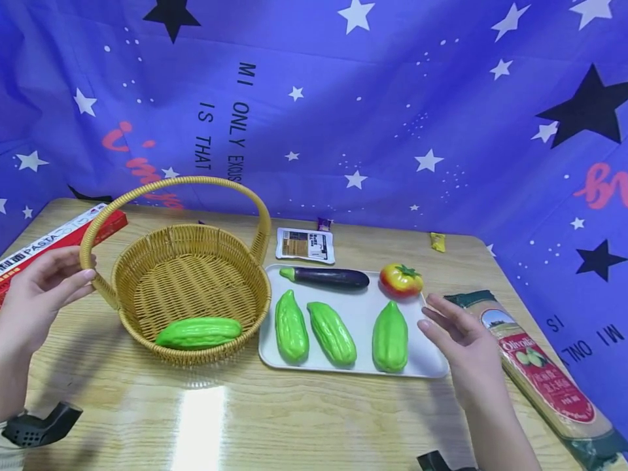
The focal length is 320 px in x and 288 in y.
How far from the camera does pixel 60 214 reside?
0.608 m

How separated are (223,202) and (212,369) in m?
0.375

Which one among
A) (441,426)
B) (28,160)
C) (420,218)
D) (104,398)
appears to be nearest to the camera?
(104,398)

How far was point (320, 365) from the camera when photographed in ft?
1.658

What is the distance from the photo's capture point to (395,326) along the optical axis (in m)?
0.534

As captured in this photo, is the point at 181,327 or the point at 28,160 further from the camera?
the point at 28,160

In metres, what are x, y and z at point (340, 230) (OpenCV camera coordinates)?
(0.061, -0.012, 0.777)

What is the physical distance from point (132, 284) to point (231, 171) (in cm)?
28.6

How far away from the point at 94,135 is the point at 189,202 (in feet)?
0.755

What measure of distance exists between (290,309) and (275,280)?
0.110 metres

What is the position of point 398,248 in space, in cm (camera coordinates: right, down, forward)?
(18.7, 3.2, 76.1)

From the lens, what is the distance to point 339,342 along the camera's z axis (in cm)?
49.4

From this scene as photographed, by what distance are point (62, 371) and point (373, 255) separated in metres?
0.596

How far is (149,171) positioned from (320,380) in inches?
19.36

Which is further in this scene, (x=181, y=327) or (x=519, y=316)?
(x=519, y=316)

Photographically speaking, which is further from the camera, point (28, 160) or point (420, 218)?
point (420, 218)

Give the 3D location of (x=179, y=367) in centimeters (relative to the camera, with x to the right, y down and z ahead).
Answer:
(-19.8, 21.9, 45.3)

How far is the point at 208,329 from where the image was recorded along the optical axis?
45.1cm

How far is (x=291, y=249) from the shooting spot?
0.671 meters

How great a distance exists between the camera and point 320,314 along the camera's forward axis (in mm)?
527

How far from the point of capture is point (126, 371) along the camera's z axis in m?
0.430

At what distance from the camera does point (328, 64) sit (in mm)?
445

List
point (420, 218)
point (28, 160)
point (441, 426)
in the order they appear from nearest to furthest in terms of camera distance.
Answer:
1. point (441, 426)
2. point (28, 160)
3. point (420, 218)
